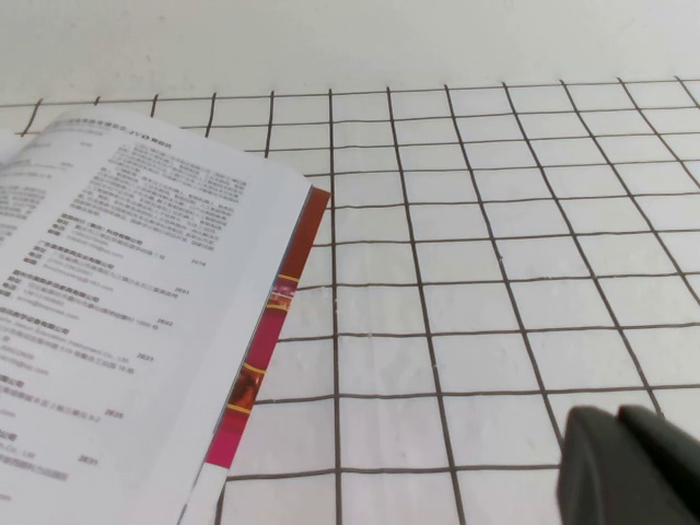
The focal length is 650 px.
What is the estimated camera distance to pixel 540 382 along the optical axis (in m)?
0.317

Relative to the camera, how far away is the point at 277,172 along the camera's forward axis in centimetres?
46.1

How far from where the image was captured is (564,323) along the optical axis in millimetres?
347

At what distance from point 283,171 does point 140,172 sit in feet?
0.345

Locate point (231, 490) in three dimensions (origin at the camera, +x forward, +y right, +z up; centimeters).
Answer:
(27.7, -4.7, -8.8)

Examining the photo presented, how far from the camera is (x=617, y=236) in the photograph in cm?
40.2

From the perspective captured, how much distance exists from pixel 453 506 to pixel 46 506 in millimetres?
163

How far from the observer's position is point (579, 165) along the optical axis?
0.464 m

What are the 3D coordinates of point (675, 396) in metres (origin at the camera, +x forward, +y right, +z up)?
(0.310, 0.155, -0.055)

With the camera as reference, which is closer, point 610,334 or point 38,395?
point 38,395

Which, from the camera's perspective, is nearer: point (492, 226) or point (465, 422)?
point (465, 422)

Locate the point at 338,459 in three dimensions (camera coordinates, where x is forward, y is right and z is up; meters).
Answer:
(0.287, -0.002, -0.078)

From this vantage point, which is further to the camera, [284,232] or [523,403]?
[284,232]

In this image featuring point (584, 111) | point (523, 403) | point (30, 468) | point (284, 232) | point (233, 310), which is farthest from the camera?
point (584, 111)

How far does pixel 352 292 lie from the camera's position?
14.54 inches

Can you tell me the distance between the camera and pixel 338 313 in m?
0.356

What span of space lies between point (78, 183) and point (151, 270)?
0.076 m

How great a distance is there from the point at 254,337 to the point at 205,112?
0.270 meters

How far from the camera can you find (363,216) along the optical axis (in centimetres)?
42.6

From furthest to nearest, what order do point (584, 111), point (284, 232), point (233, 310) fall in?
point (584, 111), point (284, 232), point (233, 310)

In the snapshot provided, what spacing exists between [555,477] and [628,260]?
16.2 centimetres

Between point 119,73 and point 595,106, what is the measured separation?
0.389 m

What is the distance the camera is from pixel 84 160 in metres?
0.389
